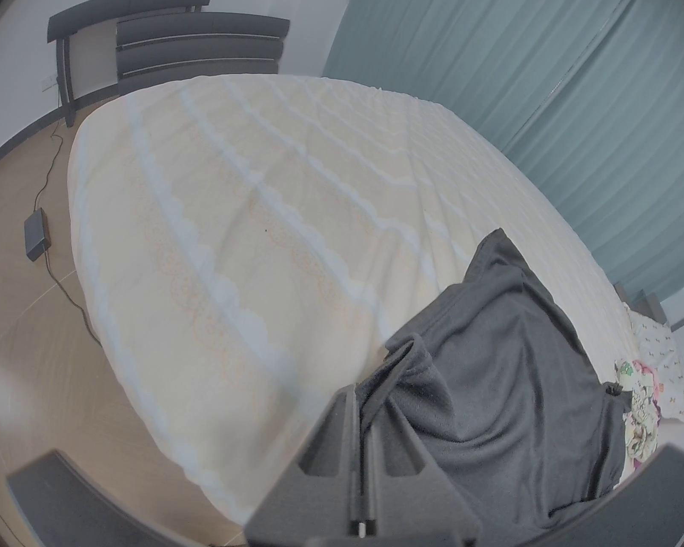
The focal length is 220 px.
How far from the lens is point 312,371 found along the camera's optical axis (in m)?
0.123

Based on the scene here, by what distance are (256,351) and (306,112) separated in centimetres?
33.9

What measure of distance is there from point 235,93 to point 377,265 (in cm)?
34.3

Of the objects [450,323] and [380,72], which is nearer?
[450,323]

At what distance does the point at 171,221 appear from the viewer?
140mm

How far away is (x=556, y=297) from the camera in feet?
0.940

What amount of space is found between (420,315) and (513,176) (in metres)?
0.878

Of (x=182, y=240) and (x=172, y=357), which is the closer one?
(x=172, y=357)

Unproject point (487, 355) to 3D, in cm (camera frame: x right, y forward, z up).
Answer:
(12.6, 16.3, -7.2)

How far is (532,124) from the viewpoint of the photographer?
0.876m

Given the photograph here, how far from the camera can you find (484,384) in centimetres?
14.6

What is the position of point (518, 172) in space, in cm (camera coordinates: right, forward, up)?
(82.1, 79.6, 48.5)

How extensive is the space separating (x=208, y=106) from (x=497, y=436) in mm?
470

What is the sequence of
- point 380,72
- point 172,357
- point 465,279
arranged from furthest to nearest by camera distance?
point 380,72
point 465,279
point 172,357

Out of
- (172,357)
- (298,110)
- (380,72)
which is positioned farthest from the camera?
(380,72)

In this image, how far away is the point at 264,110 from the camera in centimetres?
26.2

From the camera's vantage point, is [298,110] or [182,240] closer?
[182,240]

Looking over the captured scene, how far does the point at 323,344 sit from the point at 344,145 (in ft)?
0.845

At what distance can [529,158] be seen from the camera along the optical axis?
3.298 feet

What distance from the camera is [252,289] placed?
13.6 cm

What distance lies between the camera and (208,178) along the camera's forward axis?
0.170 m

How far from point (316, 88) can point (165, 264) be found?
0.438 m

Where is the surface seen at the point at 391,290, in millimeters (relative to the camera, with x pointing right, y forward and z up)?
(38, 168, -14)
